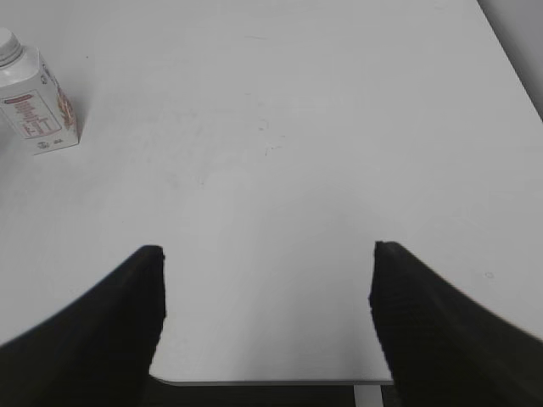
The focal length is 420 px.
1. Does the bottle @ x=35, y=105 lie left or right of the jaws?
left
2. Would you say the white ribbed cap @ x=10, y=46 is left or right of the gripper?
left
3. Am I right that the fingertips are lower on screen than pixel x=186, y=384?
no
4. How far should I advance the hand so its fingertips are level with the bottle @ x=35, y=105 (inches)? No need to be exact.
12 inches
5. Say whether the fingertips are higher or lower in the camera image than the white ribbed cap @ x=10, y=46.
lower
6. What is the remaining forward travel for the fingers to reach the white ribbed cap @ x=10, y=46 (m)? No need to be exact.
0.29 meters
